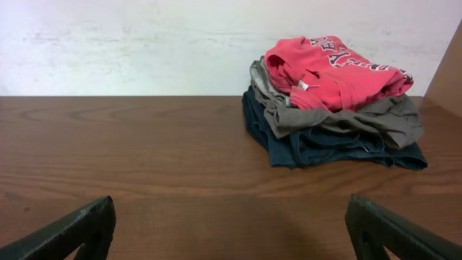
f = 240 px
How far apart are the fingertips and the red fabric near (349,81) (inches)?
=> The gap between the jaw tips and the red fabric is about 12.6 in.
For the grey garment near (387,118), what's the left/right correction for the gripper (inches)?
=> With respect to the gripper tips, the lateral displacement of the grey garment near (387,118) is 9.4 in to the right.
Along the approach direction, how far must the gripper still advance to reach the grey garment near (387,118) (inches)?
=> Projected onto the approach axis, the distance from the fingertips to the grey garment near (387,118) comes to 10.1 in.
